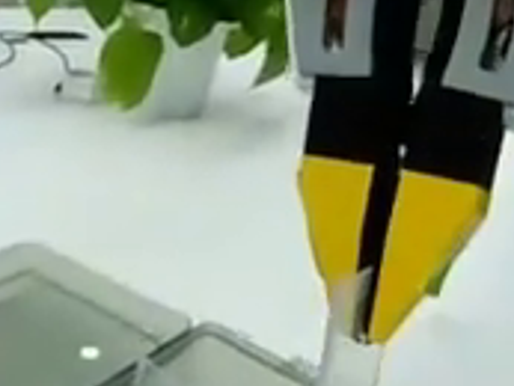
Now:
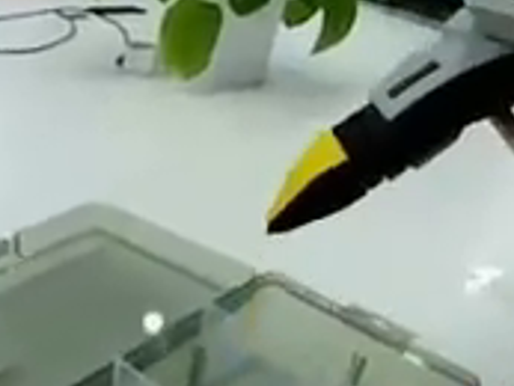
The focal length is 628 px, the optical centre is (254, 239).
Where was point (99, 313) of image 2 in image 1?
[28, 363]
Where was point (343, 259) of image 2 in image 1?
[283, 306]
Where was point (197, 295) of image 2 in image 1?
[131, 345]
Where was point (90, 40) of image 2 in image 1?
[29, 65]
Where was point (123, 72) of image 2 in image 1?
[61, 101]
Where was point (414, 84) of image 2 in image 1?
moved
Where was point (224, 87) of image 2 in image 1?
[162, 119]
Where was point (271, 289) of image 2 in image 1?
[208, 340]
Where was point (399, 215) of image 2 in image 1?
hidden
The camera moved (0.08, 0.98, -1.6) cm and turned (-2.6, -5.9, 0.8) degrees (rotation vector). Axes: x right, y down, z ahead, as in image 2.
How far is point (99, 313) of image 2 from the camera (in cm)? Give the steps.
In image 1: (28, 363)
Lens distortion: too large to triangulate
Estimated depth ≈ 28.7 cm
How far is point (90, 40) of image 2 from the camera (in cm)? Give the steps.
In image 1: (29, 65)
Lens distortion: too large to triangulate
Estimated depth ≈ 86.1 cm
